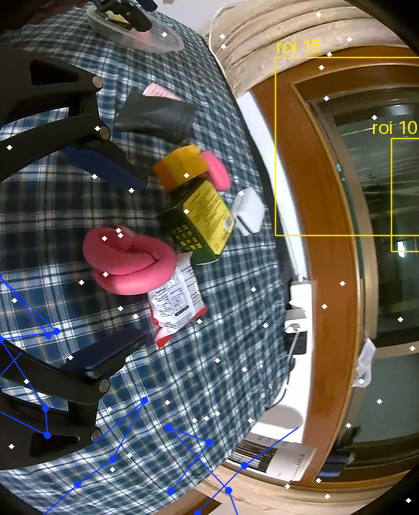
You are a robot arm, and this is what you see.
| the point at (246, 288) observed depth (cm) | 27.5 |
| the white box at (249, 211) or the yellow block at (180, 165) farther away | white box |
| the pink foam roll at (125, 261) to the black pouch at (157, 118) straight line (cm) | 14.3 |
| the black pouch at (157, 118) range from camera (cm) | 15.5 |
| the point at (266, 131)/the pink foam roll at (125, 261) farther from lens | point at (266, 131) |
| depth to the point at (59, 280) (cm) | 10.8 |
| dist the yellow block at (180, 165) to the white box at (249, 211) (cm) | 13.0 |
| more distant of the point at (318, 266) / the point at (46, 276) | point at (318, 266) |
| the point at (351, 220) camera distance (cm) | 30.5 |
